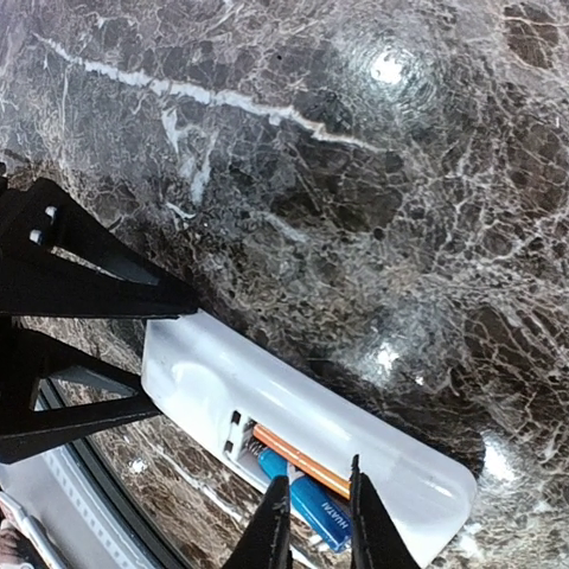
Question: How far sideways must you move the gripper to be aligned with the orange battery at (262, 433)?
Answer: Left by 1.8 centimeters.

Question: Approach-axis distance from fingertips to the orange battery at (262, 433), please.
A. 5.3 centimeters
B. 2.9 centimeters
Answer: B

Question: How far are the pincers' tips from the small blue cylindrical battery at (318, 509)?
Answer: 1.9 centimeters.

